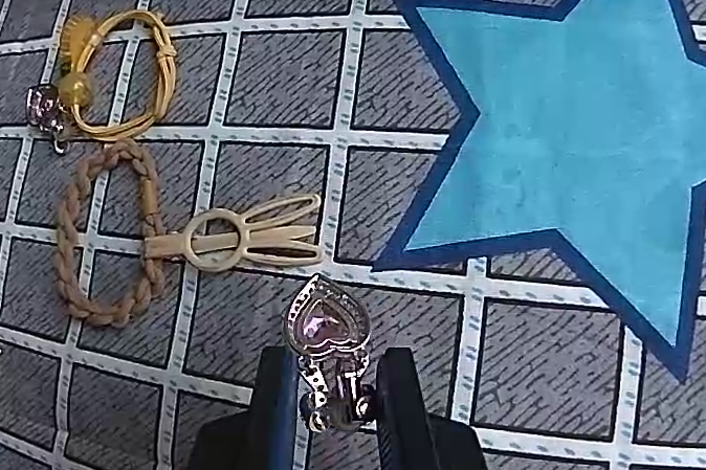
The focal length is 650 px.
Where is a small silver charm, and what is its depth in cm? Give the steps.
Location: (328, 332)
Edge pixels: (325, 278), (332, 429)
Size in the image = sqrt((332 - 325)^2 + (429 - 278)^2) = 151 px
Actual size ≈ 3.3 cm
Depth = focal length * actual size / size in the image = 650 * 3.3 / 151 = 14.2 cm
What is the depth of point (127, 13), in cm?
22.5
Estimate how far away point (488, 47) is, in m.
0.182
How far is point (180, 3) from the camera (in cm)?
22.5
